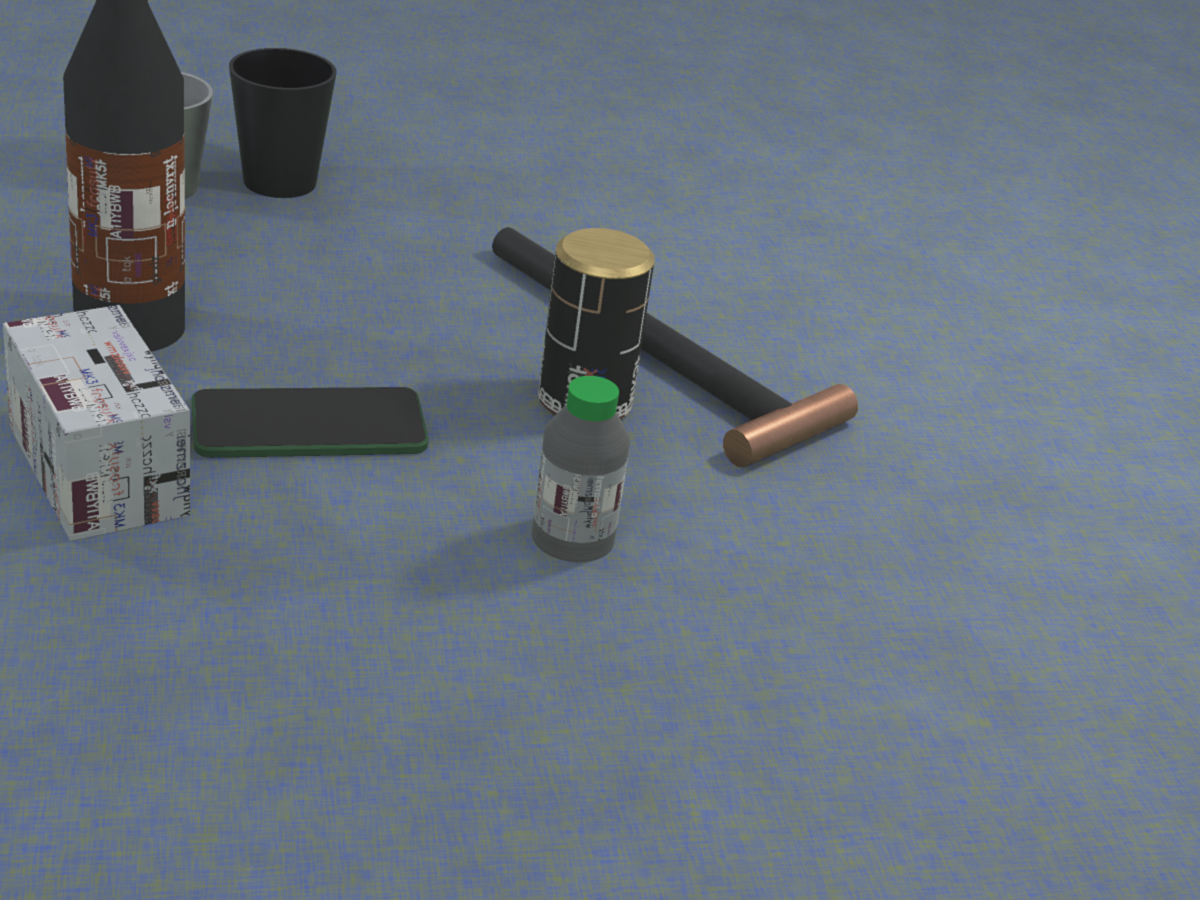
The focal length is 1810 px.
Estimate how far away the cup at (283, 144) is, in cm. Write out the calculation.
Actual span ≈ 12.3 cm
Endpoints: (283, 48), (283, 197)
Span in the image = 197 - 48 = 149 px
Distance = focal length × actual span / span in the image = 1810 × 12.3 / 149 = 149.4 cm
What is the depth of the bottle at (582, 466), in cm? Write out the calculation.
Actual span ≈ 11.7 cm
Endpoints: (570, 561), (595, 376)
Span in the image = √((595 - 570)² + (561 - 376)²) = 187 px
Distance = focal length × actual span / span in the image = 1810 × 11.7 / 187 = 113.2 cm
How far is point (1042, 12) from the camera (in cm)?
209.9
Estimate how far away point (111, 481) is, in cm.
106.1
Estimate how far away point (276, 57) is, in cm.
147.6
